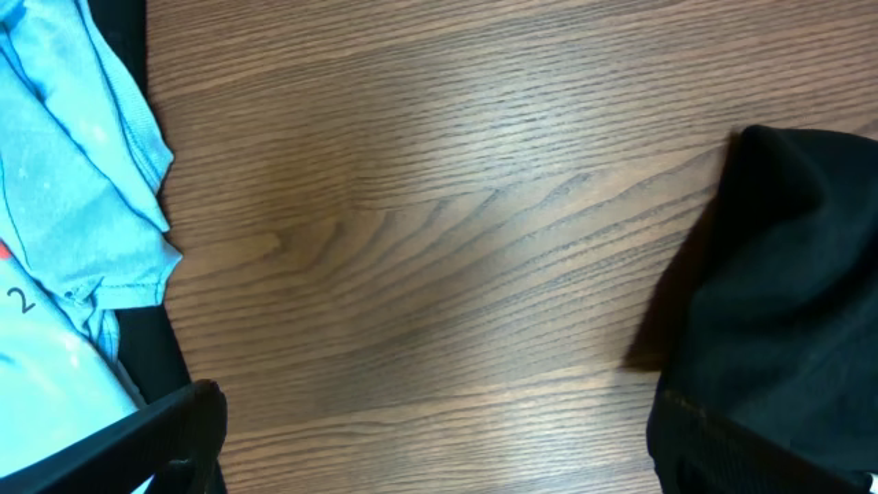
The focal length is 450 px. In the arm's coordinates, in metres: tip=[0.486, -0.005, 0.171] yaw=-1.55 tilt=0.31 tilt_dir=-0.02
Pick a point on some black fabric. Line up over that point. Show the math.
Black fabric: pixel (775, 354)
Going straight down, the gripper lands at: (435, 261)
Error right in the picture: about 0.180 m
Error up in the picture: about -0.041 m
Picture right, in the arm's axes = (cos(yaw), sin(yaw)) = (cos(-1.55), sin(-1.55)) = (0.021, -1.000)
Picture up, in the arm's axes = (-sin(yaw), cos(yaw)) = (1.000, 0.021)
Move = error right * picture right + error up * picture up = 0.180 * (0.021, -1.000) + (-0.041) * (1.000, 0.021) = (-0.037, -0.181) m
Goal = tip + move = (0.486, -0.005) + (-0.037, -0.181) = (0.449, -0.186) m
Length of the move = sqrt((-0.037)^2 + (-0.181)^2) = 0.185 m
Already lined up (within 0.02 m)? 0.185 >= 0.02, so no
